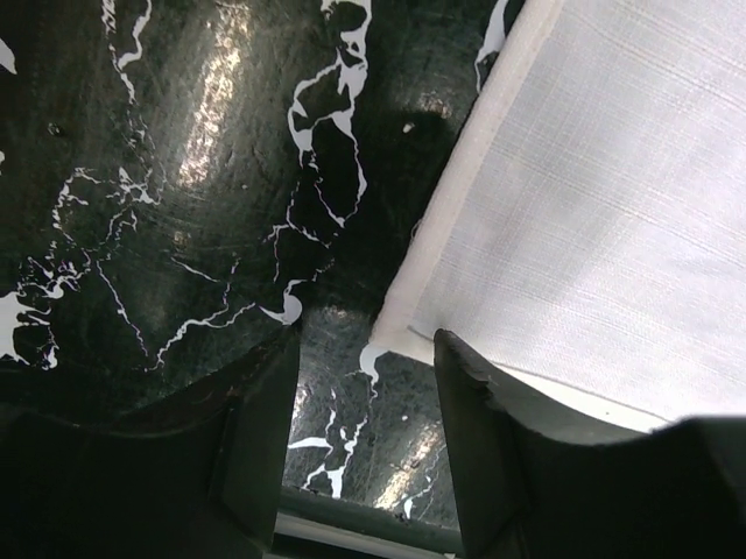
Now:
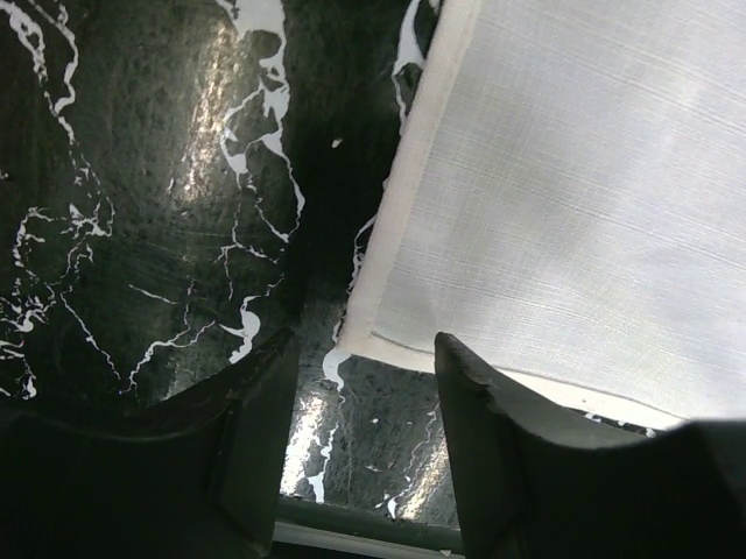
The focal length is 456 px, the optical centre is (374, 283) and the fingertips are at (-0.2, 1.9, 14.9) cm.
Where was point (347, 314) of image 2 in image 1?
[385, 304]
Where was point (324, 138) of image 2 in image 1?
[396, 121]
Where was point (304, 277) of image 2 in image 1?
[355, 265]
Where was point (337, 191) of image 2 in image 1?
[400, 178]
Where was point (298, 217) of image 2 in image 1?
[358, 201]
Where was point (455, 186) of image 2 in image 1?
[510, 181]
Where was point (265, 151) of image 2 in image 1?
[333, 130]
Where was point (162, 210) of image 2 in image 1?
[216, 181]
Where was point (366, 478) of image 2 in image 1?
[387, 475]
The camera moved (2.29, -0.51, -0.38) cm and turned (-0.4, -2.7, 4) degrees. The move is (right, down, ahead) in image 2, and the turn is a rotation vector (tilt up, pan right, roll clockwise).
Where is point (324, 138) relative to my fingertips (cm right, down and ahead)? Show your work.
Match in image 1: (396, 121)
Lens distortion: small
With the camera's turn undone = (396, 121) rotated by (0.4, 2.7, -4) degrees = (406, 115)
Disparity in x = 406 − 324 = 82 px
Pixels from centre = 406 − 374 = 32 px
Depth = (focal length × move right − pixels from centre × move ahead) / disparity = (456 × 2.29 − 32 × (-0.38)) / 82 = (1044.24 − (-12.16)) / 82 = 1056.4 / 82 = 12.9 cm
Right of the camera = (x − centre x) × depth / focal length = (324 − 374) × 12.9 / 456 = -1.4 cm
Down from the camera = (y − centre y) × depth / focal length = (138 − 283) × 12.9 / 456 = -4.1 cm
From the fingertips = (right, down, depth) − fingertips = (-1.4, -4.1, 12.9) − (-0.2, 1.9, 14.9) = (-1.2, -6.0, -2.0) cm
If I closed now, would that point be between the fingertips? no
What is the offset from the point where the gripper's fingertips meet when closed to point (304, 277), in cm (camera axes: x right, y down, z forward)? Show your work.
Match in image 1: (355, 265)
Lens distortion: small
With the camera's turn undone = (355, 265) rotated by (0.4, 2.7, -4) degrees = (375, 262)
Disparity in x = 375 − 304 = 71 px
Pixels from centre = 375 − 374 = 1 px
Depth = (focal length × move right − pixels from centre × move ahead) / disparity = (456 × 2.29 − 1 × (-0.38)) / 71 = (1044.24 − (-0.38)) / 71 = 1044.62 / 71 = 14.7 cm
Right of the camera = (x − centre x) × depth / focal length = (304 − 374) × 14.7 / 456 = -2.3 cm
Down from the camera = (y − centre y) × depth / focal length = (277 − 283) × 14.7 / 456 = -0.2 cm
From the fingertips = (right, down, depth) − fingertips = (-2.3, -0.2, 14.7) − (-0.2, 1.9, 14.9) = (-2.1, -2.1, -0.2) cm
If I closed now, would that point be between the fingertips? maybe
